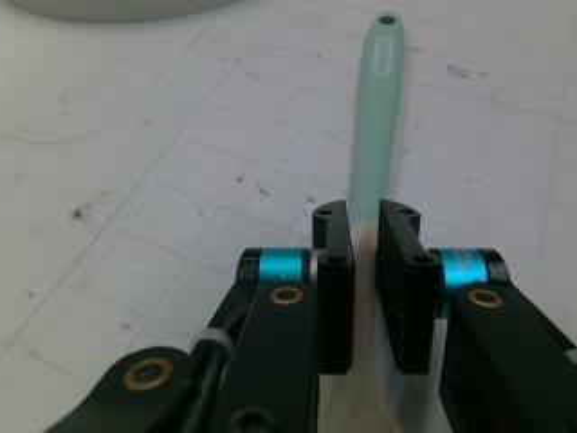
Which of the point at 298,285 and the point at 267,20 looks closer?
the point at 298,285

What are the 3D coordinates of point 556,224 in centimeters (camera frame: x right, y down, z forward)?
(8.1, 0.2, 11.1)

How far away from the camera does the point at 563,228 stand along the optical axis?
0.110m

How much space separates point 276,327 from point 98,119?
12.8 centimetres

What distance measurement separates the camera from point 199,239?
0.121 meters

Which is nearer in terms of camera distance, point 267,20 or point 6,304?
point 6,304

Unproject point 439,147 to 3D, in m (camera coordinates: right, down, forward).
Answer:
(0.052, -0.024, 0.131)

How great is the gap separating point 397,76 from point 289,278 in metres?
0.105

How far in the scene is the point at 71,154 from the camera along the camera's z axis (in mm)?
145

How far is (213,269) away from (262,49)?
0.333 ft

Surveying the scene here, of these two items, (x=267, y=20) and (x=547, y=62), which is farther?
(x=267, y=20)

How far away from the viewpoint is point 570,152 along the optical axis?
0.124 metres

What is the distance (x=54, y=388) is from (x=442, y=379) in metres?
0.094

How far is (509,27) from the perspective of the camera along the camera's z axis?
16.2 centimetres

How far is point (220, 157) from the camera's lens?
0.452 feet

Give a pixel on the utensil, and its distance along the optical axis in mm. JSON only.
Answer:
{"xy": [379, 116], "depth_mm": 137}

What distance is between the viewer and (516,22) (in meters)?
0.163

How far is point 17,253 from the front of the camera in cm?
12.5
